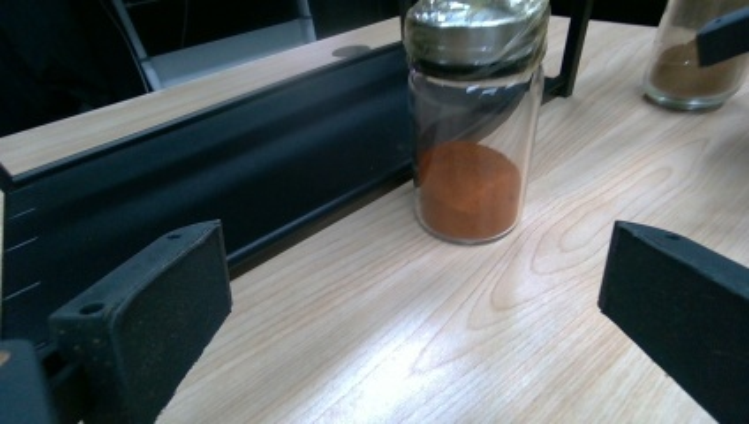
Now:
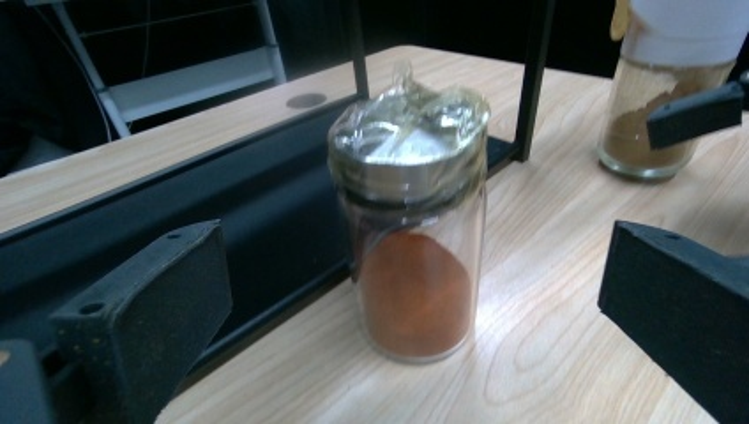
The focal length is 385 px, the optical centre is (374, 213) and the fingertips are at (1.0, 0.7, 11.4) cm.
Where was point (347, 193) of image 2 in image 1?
[421, 65]
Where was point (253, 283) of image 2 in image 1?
[316, 183]
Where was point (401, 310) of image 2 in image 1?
[458, 192]
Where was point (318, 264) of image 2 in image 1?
[376, 170]
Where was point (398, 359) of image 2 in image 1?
[452, 241]
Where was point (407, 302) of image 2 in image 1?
[463, 187]
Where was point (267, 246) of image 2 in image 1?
[326, 158]
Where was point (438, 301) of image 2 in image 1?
[491, 188]
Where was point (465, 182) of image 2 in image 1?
[528, 51]
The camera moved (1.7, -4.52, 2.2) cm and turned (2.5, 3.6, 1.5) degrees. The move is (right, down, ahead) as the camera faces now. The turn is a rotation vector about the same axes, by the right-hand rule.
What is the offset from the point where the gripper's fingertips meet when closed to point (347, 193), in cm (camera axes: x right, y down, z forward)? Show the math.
Same point in image 1: (421, 65)
Lens distortion: small
Corrected for the turn = (421, 65) rotated by (-2.5, -3.6, -1.5) degrees = (392, 84)
Disparity in y = 84 - 193 = -109 px
Pixels from centre = 84 - 213 = -129 px
Depth = (focal length × move down - pixels from centre × move ahead) / disparity = (385 × (-4.52) - (-129) × 2.2) / (-109) = (-1740.2 - (-283.8)) / (-109) = -1456.4 / (-109) = 13.4 cm
Right of the camera = (x - centre x) × depth / focal length = (347 - 374) × 13.4 / 385 = -0.9 cm
Down from the camera = (y - centre y) × depth / focal length = (193 - 213) × 13.4 / 385 = -0.7 cm
From the fingertips = (right, down, depth) - fingertips = (-0.9, -0.7, 13.4) - (1.0, 0.7, 11.4) = (-1.9, -1.4, 2.0) cm
Is that point where the fingertips would close? no
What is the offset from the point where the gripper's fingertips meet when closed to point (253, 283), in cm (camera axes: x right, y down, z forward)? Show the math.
Same point in image 1: (316, 183)
Lens distortion: small
Corrected for the turn = (316, 183) rotated by (-2.5, -3.6, -1.5) degrees = (291, 201)
Disparity in y = 201 - 283 = -82 px
Pixels from centre = 201 - 213 = -12 px
Depth = (focal length × move down - pixels from centre × move ahead) / disparity = (385 × (-4.52) - (-12) × 2.2) / (-82) = (-1740.2 - (-26.4)) / (-82) = -1713.8 / (-82) = 20.9 cm
Right of the camera = (x - centre x) × depth / focal length = (253 - 374) × 20.9 / 385 = -6.6 cm
Down from the camera = (y - centre y) × depth / focal length = (283 - 213) × 20.9 / 385 = 3.8 cm
From the fingertips = (right, down, depth) - fingertips = (-6.6, 3.8, 20.9) - (1.0, 0.7, 11.4) = (-7.6, 3.1, 9.5) cm
Is that point where the fingertips would close? no
